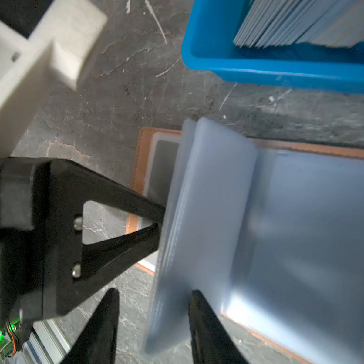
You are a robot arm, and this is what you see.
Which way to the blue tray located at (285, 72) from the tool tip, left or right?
right

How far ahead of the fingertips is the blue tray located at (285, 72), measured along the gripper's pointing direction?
29 mm

